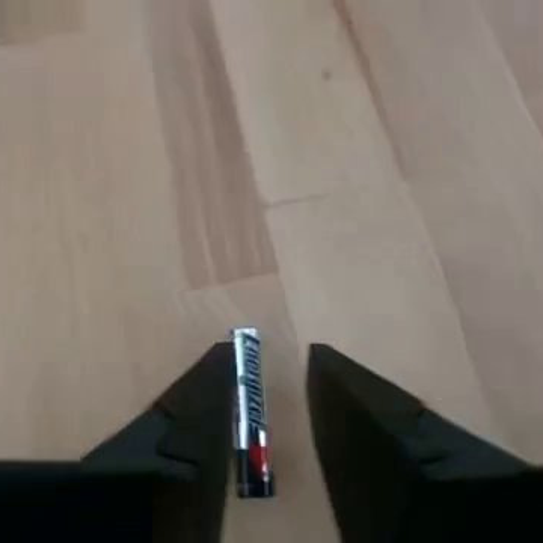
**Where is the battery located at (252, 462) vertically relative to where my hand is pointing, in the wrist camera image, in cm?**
down by 3.2 cm

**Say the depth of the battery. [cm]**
12.3 cm

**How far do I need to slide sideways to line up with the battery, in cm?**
left by 0.4 cm

